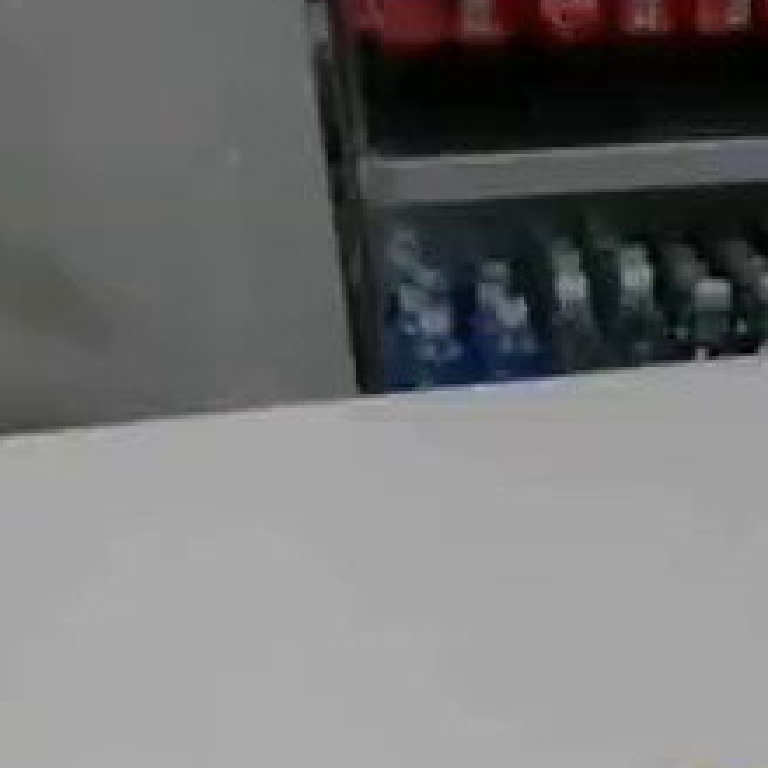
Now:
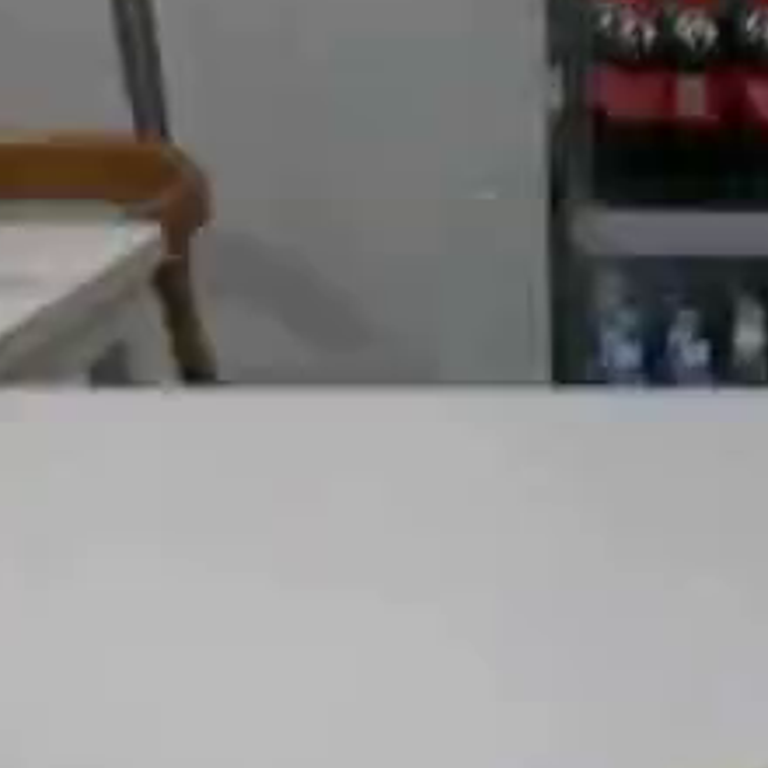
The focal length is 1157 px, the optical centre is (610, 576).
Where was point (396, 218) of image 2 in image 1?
[135, 184]
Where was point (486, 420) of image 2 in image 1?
[326, 449]
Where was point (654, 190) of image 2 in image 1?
[443, 127]
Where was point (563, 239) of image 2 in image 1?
[347, 195]
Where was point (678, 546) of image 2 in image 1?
[660, 621]
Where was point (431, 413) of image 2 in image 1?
[243, 447]
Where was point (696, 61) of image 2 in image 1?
out of view
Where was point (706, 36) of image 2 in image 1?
out of view
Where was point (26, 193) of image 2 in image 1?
out of view
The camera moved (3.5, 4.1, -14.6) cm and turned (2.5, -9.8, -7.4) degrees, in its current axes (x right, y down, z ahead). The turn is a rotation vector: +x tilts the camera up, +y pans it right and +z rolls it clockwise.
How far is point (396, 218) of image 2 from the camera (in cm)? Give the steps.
Same point in image 1: (135, 184)
Lens distortion: small
With the camera's turn undone = (135, 184) rotated by (-2.5, 9.8, 7.4) degrees = (404, 215)
Shift in x = 404 - 396 = 8 px, too small to triangulate
Depth by eye ≈ 179.4 cm
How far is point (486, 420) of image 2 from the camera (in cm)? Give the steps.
Same point in image 1: (326, 449)
Lens distortion: small
With the camera's turn undone = (326, 449) rotated by (-2.5, 9.8, 7.4) degrees = (544, 481)
Shift in y = 481 - 420 = 61 px
Pixels from centre = 481 - 576 = -95 px
Depth = (focal length * move down - pixels from centre * move ahead) / shift = (1157 * 4.1 - (-95) * (-14.6)) / 61 = (4743.7 - 1387) / 61 = 3356.7 / 61 = 55.0 cm
